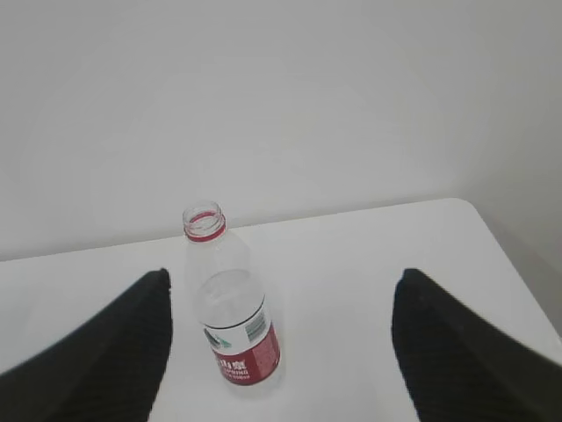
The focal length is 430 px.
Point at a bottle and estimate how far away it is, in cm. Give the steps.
Location: (233, 314)
Edges: (193, 304), (260, 284)
Size in pixels = √((260 - 193)² + (304 - 284)²) = 70 px
Real size ≈ 5.6 cm
Depth = focal length · real size / size in pixels = 430 · 5.6 / 70 = 34.4 cm
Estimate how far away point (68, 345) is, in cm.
7.9
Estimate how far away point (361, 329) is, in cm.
47.9
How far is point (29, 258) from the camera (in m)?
0.647
